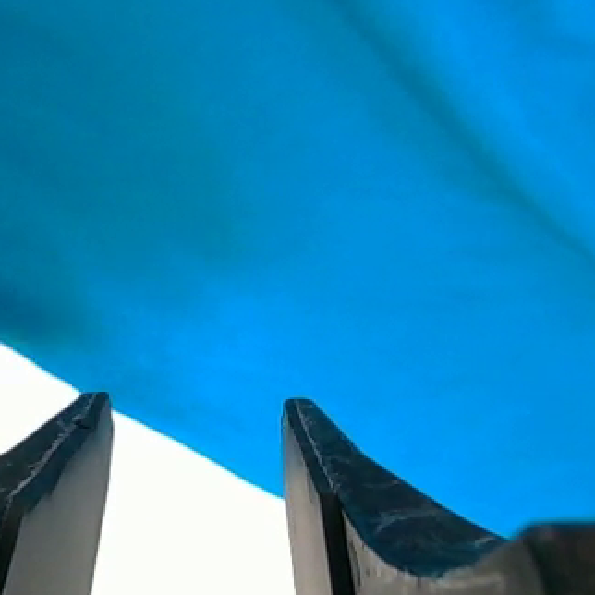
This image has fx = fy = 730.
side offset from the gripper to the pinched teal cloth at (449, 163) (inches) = right: 2.4
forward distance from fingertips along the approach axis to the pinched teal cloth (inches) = 2.5
